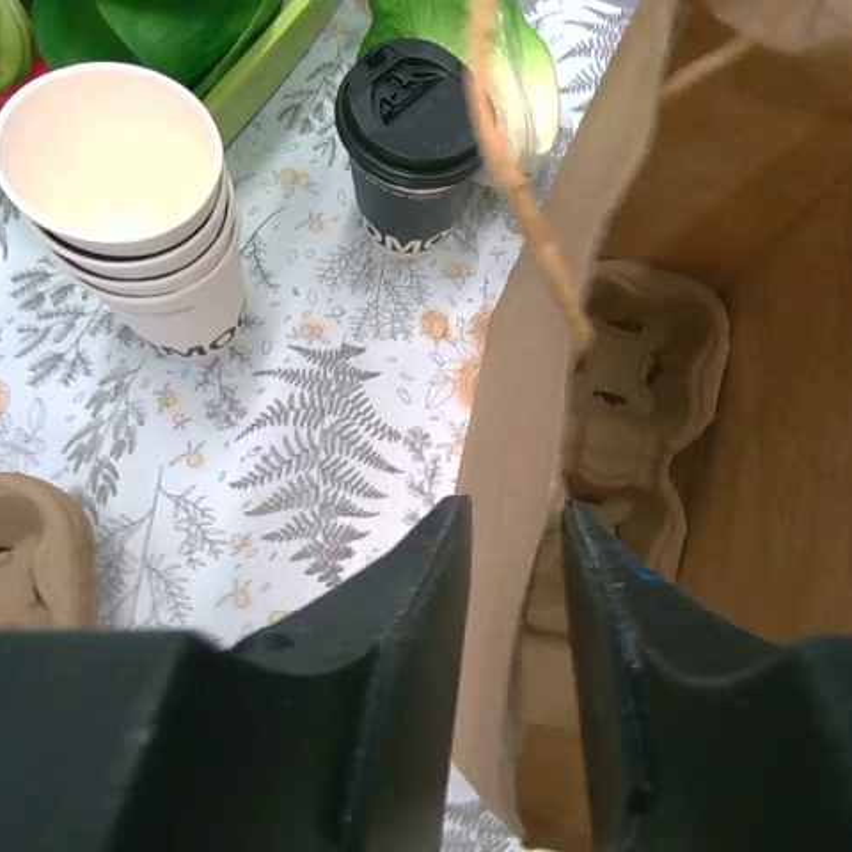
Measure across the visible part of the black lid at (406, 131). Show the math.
True size ~ 8.4 cm
Opposite edges: (390, 41), (416, 187)
Apparent size = sqrt((416 - 390)**2 + (187 - 41)**2) = 148 px
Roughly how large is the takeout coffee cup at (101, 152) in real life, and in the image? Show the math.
True size ~ 8.9 cm
Opposite edges: (7, 105), (212, 207)
Apparent size = sqrt((212 - 7)**2 + (207 - 105)**2) = 229 px
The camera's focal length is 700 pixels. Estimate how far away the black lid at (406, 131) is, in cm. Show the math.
Distance from the camera = focal length * true size / apparent size = 700 * 8.4 / 148 = 39.7 cm
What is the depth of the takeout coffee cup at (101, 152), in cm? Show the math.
Distance from the camera = focal length * true size / apparent size = 700 * 8.9 / 229 = 27.2 cm
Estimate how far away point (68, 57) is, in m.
0.376
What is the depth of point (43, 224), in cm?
27.5
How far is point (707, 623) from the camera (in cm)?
8.3
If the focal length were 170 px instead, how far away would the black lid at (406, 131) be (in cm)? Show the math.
Distance from the camera = focal length * true size / apparent size = 170 * 8.4 / 148 = 9.6 cm
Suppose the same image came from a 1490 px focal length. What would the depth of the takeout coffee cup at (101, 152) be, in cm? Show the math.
Distance from the camera = focal length * true size / apparent size = 1490 * 8.9 / 229 = 57.9 cm
